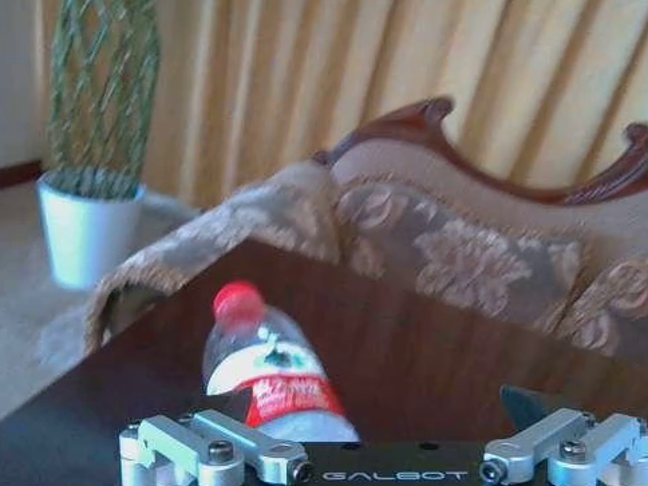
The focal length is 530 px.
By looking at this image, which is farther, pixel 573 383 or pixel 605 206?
pixel 605 206

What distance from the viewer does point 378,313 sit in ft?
1.532

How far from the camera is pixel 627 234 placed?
1.461 metres

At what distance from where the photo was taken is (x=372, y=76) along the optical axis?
211.1cm

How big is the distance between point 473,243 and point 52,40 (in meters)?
2.017

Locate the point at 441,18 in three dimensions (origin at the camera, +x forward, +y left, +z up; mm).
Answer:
(1993, -439, 837)

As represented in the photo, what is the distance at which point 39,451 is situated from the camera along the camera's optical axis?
0.878ft

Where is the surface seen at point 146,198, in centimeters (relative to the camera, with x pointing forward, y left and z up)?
(254.4, 83.2, 20.4)

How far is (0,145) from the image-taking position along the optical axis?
237.6 centimetres

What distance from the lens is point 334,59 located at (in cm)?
214.0

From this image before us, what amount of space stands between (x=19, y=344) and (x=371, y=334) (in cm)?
144.6

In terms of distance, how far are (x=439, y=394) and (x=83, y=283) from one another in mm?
1731

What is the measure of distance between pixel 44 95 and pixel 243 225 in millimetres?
1823

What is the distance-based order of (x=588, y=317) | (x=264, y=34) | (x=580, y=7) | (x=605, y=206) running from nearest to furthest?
(x=588, y=317)
(x=605, y=206)
(x=580, y=7)
(x=264, y=34)

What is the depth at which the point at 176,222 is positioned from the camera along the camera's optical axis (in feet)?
8.059

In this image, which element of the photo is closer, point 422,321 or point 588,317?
point 422,321

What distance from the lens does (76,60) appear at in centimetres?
169.0

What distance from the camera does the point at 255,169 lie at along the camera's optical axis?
2.360m

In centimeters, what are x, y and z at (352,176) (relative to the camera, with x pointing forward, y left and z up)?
(160.4, -8.8, 20.0)

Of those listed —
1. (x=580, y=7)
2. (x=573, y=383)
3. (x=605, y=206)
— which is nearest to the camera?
(x=573, y=383)

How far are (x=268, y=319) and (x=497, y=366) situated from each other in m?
0.219

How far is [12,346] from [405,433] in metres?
1.523

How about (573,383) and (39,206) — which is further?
(39,206)
